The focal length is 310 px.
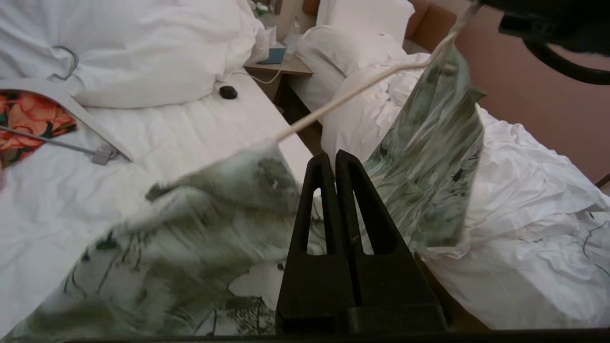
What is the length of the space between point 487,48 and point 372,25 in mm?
920

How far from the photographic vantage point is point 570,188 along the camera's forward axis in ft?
3.723

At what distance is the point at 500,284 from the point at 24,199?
1.199 m

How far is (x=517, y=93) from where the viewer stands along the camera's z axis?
6.998 feet

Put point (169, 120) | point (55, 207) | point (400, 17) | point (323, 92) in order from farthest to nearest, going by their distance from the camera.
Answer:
1. point (400, 17)
2. point (323, 92)
3. point (169, 120)
4. point (55, 207)

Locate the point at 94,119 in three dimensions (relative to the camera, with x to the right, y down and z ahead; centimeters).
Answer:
(-47.7, -13.0, 69.8)

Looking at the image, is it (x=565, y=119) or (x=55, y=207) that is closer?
(x=55, y=207)

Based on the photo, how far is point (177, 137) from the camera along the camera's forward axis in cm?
79.9

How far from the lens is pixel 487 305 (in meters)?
0.976

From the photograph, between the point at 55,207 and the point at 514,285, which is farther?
the point at 514,285

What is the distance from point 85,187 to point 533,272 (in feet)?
3.808

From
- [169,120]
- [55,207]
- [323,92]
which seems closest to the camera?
[55,207]

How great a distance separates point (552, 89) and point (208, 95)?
2.191m

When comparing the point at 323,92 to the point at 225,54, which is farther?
the point at 323,92

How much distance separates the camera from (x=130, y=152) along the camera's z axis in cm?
70.8

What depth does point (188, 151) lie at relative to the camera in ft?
2.542

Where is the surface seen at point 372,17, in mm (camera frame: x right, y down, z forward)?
(420, -986, 1900)

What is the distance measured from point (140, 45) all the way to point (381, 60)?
1.203 metres

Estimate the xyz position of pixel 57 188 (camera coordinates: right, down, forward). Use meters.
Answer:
(-0.471, 0.022, 0.586)

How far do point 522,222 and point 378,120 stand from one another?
60.7 cm

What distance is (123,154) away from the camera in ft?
2.272

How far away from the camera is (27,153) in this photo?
0.615 meters

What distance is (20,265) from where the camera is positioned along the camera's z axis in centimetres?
47.6
